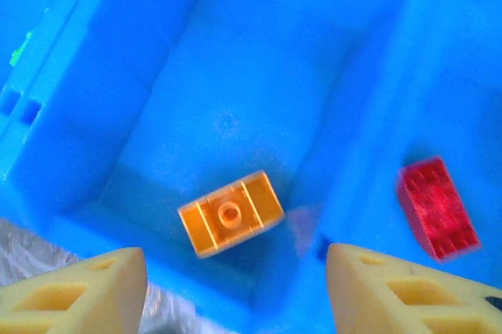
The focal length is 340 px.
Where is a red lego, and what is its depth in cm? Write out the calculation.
Pixel: (427, 194)
Opposite edges: (414, 164), (454, 254)
Size in pixels = √((454 − 414)² + (254 − 164)²) = 98 px
Physical size ≈ 6.3 cm
Distance = focal length × physical size ÷ size in pixels = 340 × 6.3 ÷ 98 = 21.9 cm
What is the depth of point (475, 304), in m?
0.06
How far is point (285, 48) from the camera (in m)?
0.27
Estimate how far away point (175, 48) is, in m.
0.27
